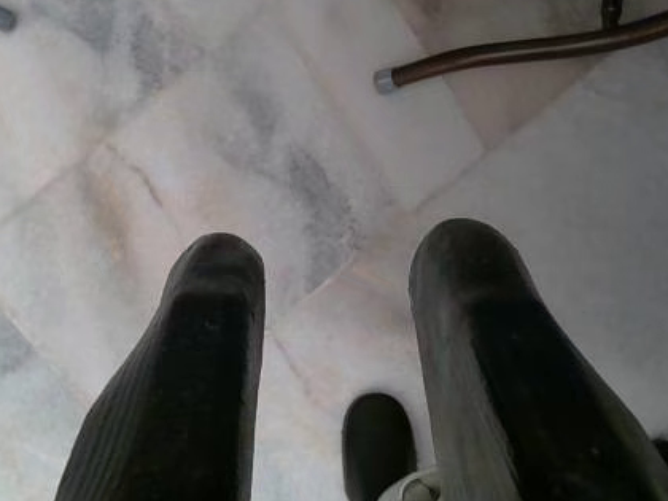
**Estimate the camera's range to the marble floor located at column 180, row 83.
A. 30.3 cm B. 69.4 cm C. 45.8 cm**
B

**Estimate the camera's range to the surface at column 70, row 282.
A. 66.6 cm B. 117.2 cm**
A

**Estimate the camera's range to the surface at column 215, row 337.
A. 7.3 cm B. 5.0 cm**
A

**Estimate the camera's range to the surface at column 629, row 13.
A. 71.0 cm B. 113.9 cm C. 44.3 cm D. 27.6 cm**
A

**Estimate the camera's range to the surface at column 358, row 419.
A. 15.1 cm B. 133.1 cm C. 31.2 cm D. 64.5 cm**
D

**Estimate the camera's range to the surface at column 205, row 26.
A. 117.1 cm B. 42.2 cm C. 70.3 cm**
C

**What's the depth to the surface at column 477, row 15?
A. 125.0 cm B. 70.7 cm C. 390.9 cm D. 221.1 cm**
B

